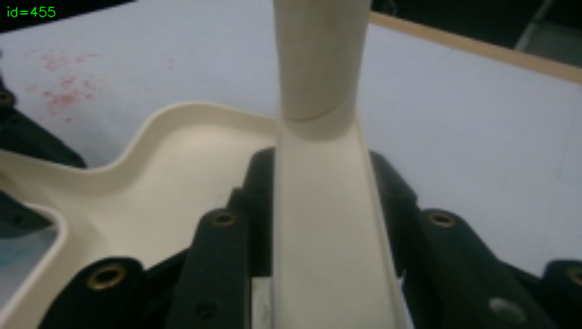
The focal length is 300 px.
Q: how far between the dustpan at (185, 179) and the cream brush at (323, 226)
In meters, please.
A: About 0.123 m
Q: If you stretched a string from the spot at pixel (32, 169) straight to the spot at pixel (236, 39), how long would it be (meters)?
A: About 0.251 m
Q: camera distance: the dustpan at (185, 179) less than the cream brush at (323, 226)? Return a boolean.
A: False
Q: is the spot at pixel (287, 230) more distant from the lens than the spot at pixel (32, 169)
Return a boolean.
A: False
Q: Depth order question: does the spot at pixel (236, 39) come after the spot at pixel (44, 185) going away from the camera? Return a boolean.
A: True
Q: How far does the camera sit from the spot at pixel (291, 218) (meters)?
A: About 0.077 m
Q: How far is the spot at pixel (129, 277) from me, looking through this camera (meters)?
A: About 0.058 m
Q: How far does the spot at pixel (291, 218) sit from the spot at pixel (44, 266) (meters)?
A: About 0.093 m
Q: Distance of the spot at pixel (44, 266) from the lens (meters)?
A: About 0.103 m
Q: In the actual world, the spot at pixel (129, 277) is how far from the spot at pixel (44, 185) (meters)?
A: About 0.122 m
